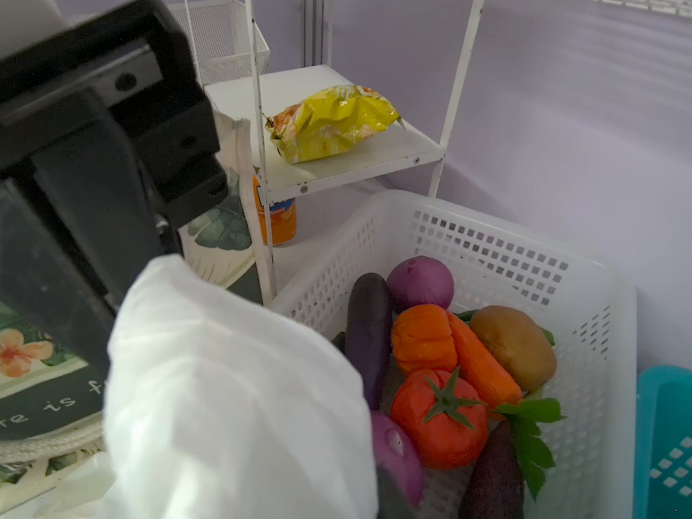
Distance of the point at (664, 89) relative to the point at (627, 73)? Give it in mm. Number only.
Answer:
33
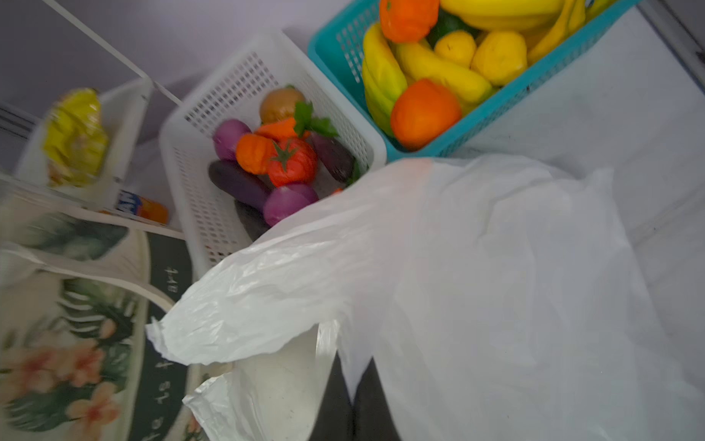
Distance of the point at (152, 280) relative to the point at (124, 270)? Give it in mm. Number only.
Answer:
26
